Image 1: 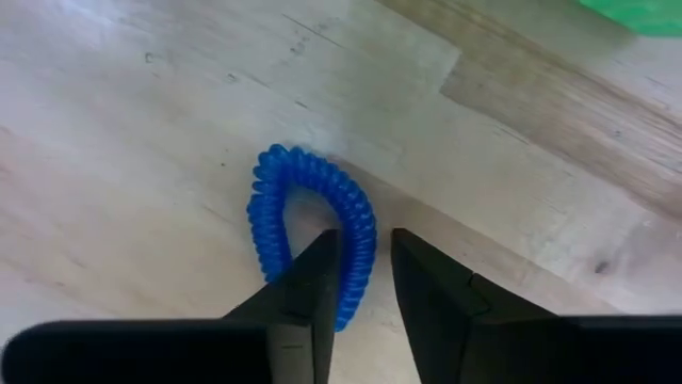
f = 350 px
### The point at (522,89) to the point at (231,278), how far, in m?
About 0.108 m.

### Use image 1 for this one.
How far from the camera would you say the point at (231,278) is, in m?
About 0.118 m.

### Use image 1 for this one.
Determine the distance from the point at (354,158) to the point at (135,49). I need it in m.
About 0.073 m.

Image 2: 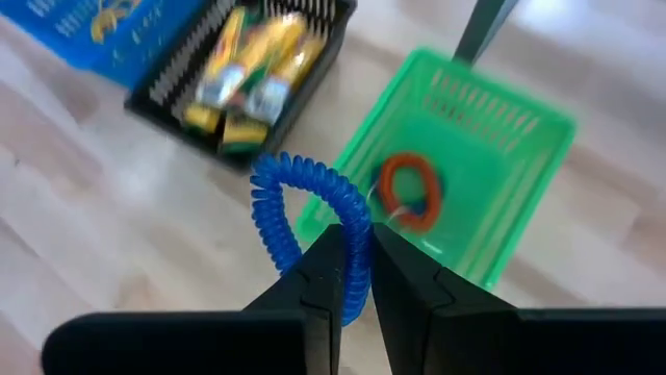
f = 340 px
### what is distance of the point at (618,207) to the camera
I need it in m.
About 0.242 m.

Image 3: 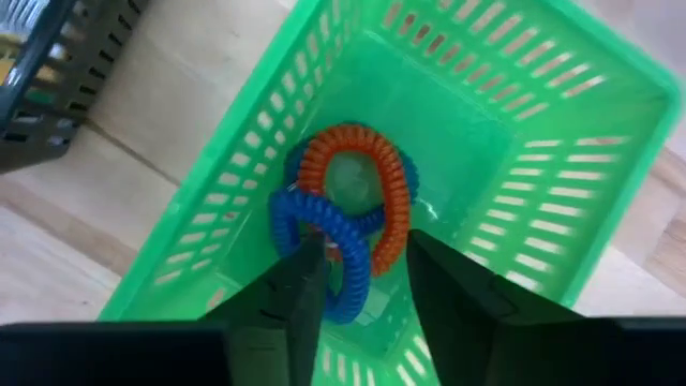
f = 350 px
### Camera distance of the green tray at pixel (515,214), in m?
About 0.139 m.

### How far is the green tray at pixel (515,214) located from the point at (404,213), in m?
About 0.044 m.

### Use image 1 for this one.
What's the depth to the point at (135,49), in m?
About 0.104 m.

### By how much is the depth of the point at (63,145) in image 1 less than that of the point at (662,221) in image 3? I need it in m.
0.060 m.

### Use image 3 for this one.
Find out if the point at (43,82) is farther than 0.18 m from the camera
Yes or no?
No.

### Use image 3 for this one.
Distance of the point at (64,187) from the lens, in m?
About 0.140 m.

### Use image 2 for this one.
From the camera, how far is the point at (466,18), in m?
About 0.294 m.

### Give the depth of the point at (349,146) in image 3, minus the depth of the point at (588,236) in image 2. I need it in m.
-0.100 m.

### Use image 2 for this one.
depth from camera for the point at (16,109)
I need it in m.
About 0.315 m.

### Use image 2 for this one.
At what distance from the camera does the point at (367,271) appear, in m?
About 0.102 m.

